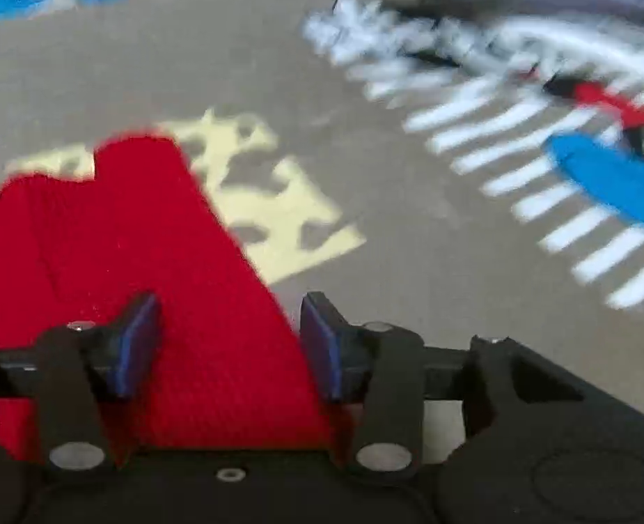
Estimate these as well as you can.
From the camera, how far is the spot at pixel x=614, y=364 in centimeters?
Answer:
about 18.8 centimeters
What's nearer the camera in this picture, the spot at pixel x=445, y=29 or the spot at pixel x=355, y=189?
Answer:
the spot at pixel x=355, y=189
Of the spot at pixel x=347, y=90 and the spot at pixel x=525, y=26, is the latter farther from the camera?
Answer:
yes
